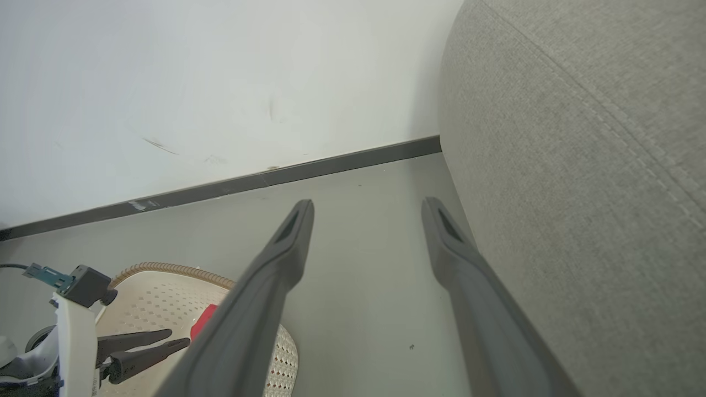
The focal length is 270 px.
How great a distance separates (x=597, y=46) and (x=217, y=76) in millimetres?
452

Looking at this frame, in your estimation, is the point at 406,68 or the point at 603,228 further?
the point at 406,68

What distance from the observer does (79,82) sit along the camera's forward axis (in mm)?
411

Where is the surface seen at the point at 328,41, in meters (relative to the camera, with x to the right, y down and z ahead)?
(-0.034, -0.220, 0.382)

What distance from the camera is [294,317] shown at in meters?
0.423

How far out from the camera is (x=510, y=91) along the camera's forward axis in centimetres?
19.0

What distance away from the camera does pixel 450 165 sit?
0.354 m

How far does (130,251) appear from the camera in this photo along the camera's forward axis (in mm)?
601

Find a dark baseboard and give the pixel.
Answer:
(276, 176)

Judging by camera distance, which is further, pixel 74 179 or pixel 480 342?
pixel 74 179

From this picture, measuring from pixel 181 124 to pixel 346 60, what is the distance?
1.052 feet

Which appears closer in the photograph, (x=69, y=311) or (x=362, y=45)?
(x=69, y=311)

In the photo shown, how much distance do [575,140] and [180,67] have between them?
0.488m

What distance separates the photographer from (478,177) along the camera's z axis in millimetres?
250

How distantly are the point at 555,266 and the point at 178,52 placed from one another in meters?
0.500

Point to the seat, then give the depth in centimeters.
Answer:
[579,165], 13.5 centimeters

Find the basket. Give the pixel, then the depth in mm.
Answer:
[160,298], 409 mm

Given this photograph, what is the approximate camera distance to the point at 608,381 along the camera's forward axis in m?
0.116

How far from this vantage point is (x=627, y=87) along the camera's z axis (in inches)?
4.81

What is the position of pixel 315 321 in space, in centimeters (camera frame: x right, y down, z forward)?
(-5.6, 18.9, 41.2)
